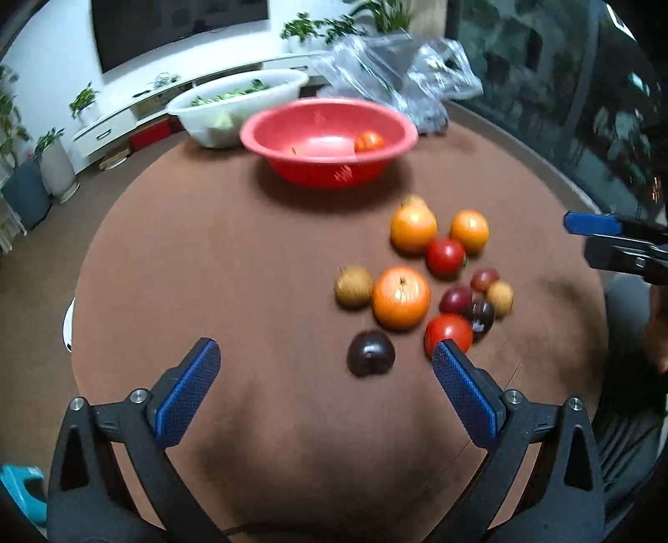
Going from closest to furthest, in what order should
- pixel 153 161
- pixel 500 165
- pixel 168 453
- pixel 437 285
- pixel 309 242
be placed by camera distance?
pixel 168 453 → pixel 437 285 → pixel 309 242 → pixel 500 165 → pixel 153 161

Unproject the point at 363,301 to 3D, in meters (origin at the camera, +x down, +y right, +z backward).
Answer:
(0.022, 0.025, -0.172)

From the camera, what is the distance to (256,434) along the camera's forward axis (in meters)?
0.13

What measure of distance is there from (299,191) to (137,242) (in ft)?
0.63

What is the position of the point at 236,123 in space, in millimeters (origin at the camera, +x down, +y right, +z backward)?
(-195, -121, -294)

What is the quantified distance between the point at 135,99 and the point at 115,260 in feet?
6.14

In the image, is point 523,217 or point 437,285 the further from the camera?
point 523,217

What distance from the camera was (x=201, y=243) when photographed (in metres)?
0.22

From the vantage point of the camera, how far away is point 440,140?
1.172ft

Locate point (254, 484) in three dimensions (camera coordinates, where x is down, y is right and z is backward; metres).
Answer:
(0.128, -0.043, -0.109)

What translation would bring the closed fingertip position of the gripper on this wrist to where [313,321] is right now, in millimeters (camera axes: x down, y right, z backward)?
(2, -9, -46)

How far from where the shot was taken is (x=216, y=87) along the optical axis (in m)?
0.37

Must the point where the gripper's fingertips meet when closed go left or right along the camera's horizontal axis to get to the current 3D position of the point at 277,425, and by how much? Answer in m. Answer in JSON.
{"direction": "left", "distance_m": 0.029}

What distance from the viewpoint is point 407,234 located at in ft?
0.63

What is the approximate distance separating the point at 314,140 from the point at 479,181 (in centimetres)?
23.2

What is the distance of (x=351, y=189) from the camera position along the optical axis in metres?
0.27

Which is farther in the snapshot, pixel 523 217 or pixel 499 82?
pixel 499 82

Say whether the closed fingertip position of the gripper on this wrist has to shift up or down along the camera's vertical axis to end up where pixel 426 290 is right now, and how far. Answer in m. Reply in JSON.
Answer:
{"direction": "up", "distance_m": 0.021}

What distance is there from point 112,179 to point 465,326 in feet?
6.57

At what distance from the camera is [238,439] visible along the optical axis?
127mm

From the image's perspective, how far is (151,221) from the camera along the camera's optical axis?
0.815 ft

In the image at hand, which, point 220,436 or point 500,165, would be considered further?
point 500,165

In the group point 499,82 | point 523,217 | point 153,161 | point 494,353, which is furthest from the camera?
point 499,82

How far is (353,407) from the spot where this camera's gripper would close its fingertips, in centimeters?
5.3

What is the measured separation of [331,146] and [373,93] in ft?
0.34

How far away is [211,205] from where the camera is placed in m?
0.26

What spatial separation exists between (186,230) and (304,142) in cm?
19.5
